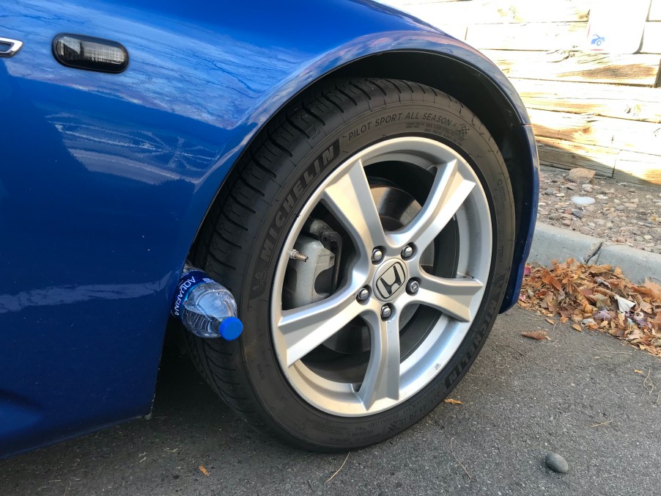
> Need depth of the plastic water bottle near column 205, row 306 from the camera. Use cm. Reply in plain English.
The distance from the camera to the plastic water bottle near column 205, row 306 is 124.2 cm.
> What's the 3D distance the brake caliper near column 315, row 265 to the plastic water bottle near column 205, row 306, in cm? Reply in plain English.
Taking depth into account, the brake caliper near column 315, row 265 and the plastic water bottle near column 205, row 306 are 26.5 cm apart.
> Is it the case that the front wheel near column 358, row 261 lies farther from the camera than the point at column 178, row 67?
yes
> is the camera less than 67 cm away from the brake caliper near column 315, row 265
no
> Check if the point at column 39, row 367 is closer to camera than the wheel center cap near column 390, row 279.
yes
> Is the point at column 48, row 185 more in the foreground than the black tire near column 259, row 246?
yes
